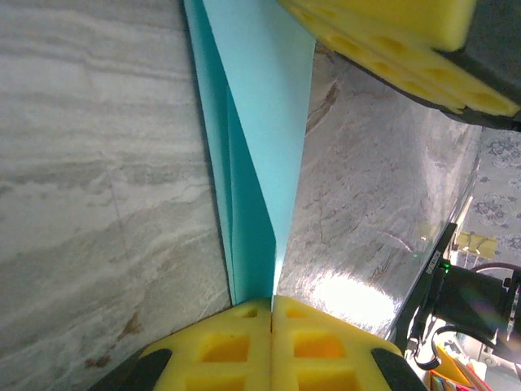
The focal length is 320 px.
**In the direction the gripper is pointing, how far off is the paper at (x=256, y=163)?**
0.006 m.

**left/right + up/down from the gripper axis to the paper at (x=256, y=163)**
0.003 m to the left, 0.045 m up.

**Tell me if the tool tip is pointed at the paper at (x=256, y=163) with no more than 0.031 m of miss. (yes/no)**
No.

